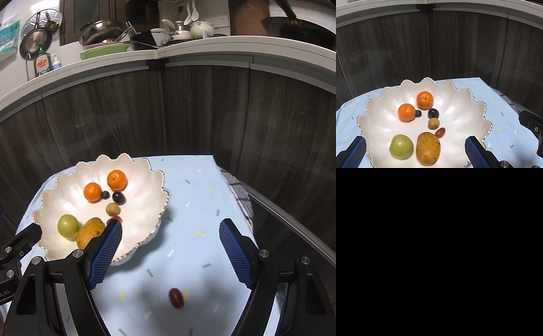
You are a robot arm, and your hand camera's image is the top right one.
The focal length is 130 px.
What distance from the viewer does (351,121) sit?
0.299m

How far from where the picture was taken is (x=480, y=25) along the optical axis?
0.453m

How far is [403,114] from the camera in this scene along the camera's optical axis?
30.0 centimetres

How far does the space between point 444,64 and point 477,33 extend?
25.3cm

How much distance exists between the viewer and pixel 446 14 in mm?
528

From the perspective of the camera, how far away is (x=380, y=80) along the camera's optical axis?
1.702ft

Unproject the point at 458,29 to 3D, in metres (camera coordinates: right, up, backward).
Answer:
(0.090, 0.232, -0.525)

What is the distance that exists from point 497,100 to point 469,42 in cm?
26.1

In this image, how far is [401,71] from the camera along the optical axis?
0.593 metres

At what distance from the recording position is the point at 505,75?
469 mm

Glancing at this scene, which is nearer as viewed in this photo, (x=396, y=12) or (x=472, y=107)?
(x=472, y=107)

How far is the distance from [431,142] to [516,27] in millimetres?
444

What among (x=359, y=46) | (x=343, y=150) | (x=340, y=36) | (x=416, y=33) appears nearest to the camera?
(x=343, y=150)

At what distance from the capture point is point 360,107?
352 mm

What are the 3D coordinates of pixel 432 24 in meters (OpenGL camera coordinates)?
(-0.021, 0.295, -0.600)

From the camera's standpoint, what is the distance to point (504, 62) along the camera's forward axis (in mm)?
452

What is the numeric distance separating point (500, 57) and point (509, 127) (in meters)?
0.263

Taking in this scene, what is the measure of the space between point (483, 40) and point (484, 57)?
0.066m

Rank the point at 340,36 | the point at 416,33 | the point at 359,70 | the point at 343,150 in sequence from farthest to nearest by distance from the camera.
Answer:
the point at 416,33, the point at 359,70, the point at 340,36, the point at 343,150

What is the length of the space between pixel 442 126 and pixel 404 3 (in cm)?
48.7

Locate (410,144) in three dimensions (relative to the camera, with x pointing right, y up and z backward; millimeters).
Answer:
(-53, -113, -222)

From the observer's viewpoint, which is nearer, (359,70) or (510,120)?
(510,120)
